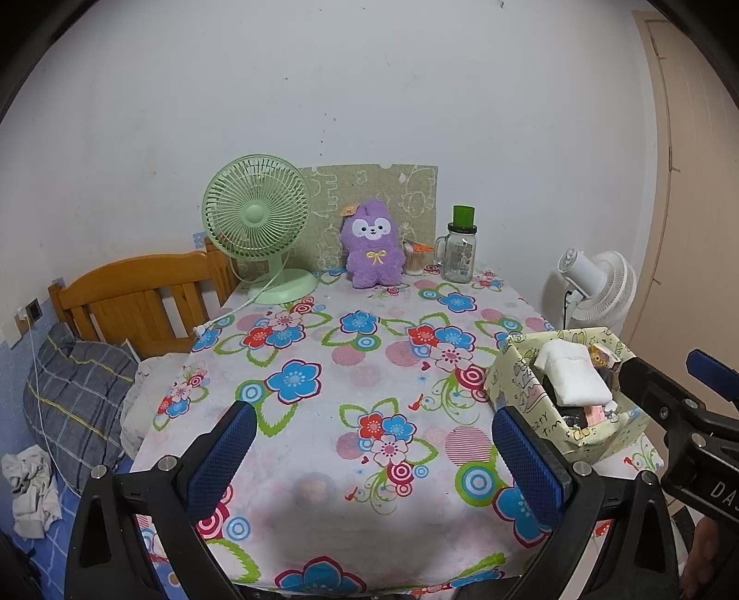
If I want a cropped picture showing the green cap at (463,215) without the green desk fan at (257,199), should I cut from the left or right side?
Left.

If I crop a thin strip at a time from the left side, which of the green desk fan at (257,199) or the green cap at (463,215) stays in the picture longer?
The green cap.

